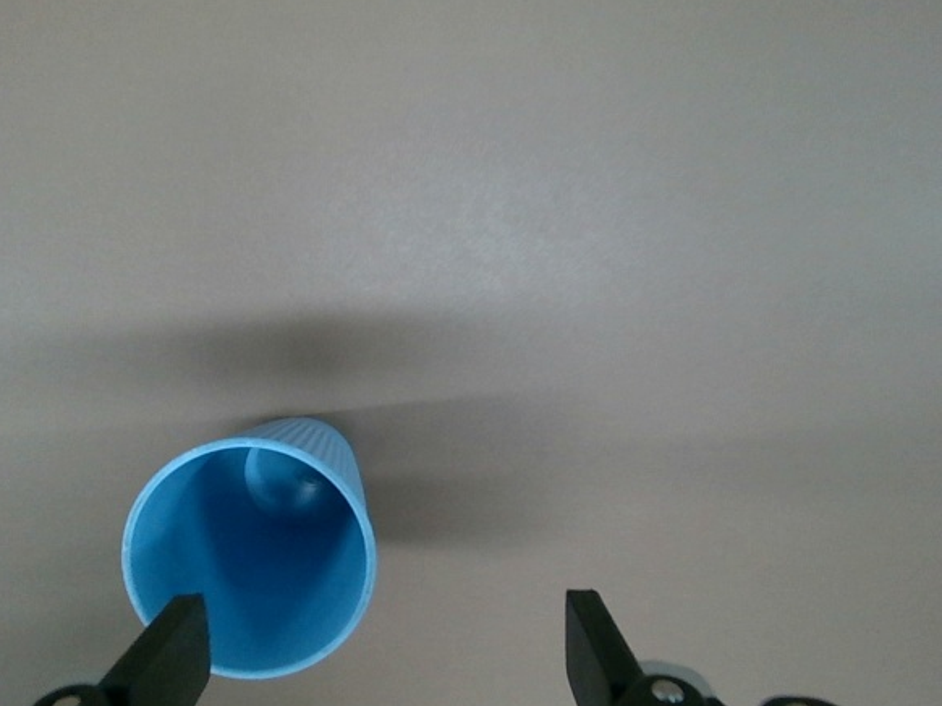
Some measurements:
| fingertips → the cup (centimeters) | 15.0 |
